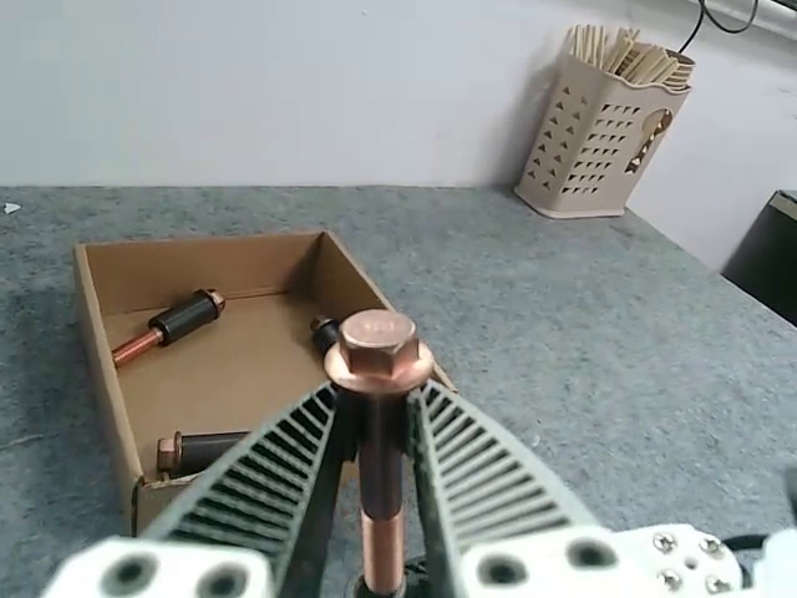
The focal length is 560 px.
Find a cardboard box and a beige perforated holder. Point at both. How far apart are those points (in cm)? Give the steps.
Cardboard box: at (244, 366), depth ≈ 32.3 cm
Beige perforated holder: at (604, 125), depth ≈ 59.8 cm
Offset in the image plane ≈ 37.9 cm
Depth offset = 59.8 - 32.3 = 27.5 cm
Distance = √(offset in the image plane² + depth offset²) = √(37.9² + 27.5²) = 46.8 cm
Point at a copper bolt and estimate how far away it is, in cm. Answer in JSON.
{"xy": [377, 360], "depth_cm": 10.6}
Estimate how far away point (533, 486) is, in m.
0.087
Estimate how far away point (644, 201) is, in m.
0.836
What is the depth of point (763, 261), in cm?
115.9
